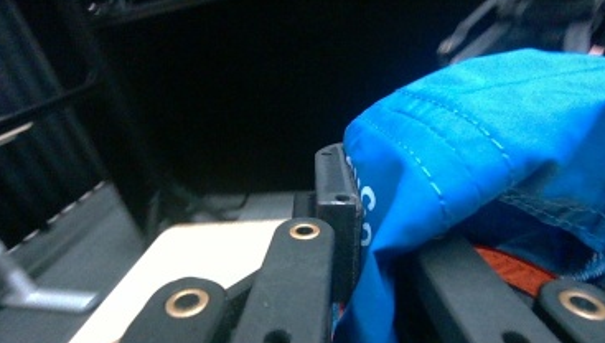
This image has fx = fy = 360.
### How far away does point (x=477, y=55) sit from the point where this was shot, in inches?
8.0in

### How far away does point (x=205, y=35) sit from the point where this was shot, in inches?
49.6in

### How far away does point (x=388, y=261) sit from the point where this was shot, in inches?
2.7in

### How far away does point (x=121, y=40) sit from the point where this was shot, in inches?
47.9in

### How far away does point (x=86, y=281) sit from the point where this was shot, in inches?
63.3in

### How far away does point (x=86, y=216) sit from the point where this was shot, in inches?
86.1in

